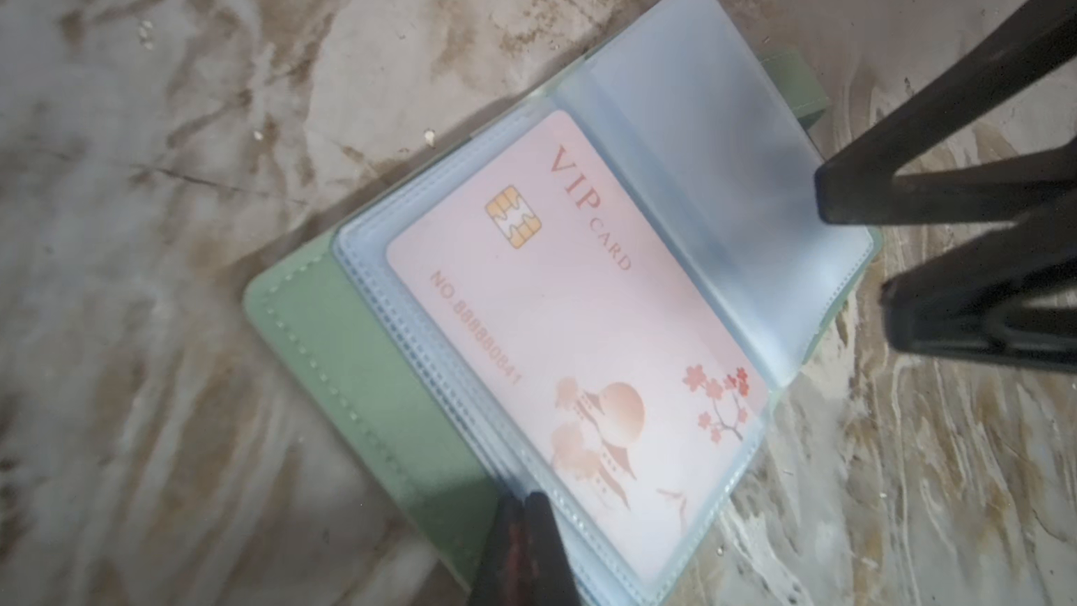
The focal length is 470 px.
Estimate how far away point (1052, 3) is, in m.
0.088
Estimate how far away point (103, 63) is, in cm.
9.1
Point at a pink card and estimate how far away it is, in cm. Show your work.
Position in the image: (541, 273)
Opposite edges: (469, 178), (714, 488)
Apparent size = sqrt((714 - 469)**2 + (488 - 178)**2) = 395 px
Actual size ~ 8.6 cm
Distance = focal length * actual size / apparent size = 470 * 8.6 / 395 = 10.2 cm
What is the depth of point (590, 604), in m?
0.095
